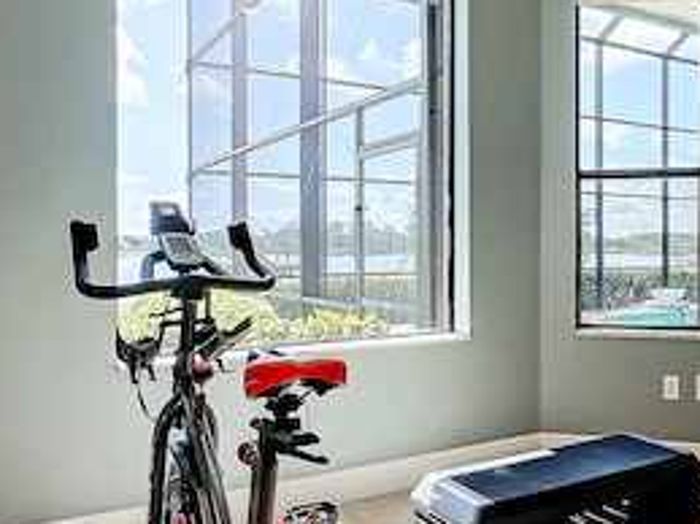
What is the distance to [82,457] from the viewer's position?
2.73m

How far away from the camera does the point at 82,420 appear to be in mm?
2728

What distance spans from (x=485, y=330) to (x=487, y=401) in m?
0.34

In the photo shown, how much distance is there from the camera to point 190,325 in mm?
1765

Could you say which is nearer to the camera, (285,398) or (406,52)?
(285,398)

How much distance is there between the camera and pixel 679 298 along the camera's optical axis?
340 cm

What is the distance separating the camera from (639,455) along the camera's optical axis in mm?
2589

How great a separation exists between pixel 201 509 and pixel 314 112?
270 cm

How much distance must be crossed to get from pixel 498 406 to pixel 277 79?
2091 mm

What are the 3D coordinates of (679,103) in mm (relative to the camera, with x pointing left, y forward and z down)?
(-1645, 3379, -784)

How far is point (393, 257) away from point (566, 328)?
951mm

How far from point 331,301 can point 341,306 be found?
7 centimetres

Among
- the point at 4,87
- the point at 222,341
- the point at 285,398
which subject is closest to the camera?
the point at 285,398

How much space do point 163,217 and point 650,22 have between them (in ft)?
8.93

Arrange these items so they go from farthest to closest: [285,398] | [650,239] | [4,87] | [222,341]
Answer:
1. [650,239]
2. [4,87]
3. [222,341]
4. [285,398]

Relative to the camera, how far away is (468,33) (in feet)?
11.3

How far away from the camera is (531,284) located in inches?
141

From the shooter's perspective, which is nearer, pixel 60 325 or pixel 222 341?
pixel 222 341

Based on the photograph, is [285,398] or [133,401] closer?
[285,398]

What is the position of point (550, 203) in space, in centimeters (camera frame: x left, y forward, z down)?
(-103, 357, -30)

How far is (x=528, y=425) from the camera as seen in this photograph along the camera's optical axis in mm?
3572

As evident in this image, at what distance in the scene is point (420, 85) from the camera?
12.1 feet

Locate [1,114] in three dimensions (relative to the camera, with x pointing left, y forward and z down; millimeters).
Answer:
(1133, 2606, -494)
